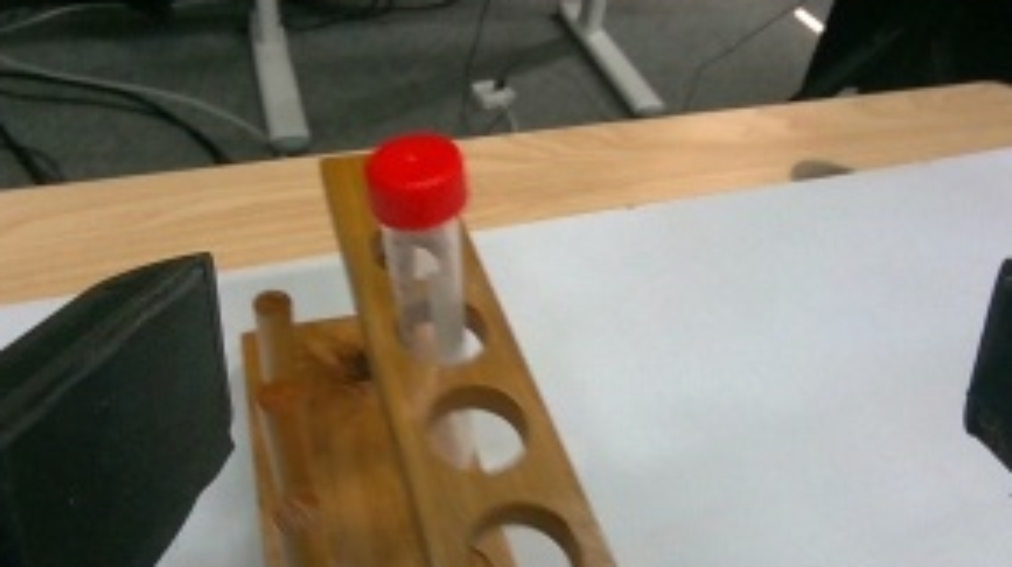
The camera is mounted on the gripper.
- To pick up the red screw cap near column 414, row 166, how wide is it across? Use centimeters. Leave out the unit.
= 2.0
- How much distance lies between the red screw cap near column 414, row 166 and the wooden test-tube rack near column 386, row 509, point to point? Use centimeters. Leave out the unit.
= 11.7
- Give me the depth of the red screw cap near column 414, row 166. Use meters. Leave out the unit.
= 0.155
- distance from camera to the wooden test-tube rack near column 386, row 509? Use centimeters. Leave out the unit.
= 22.4
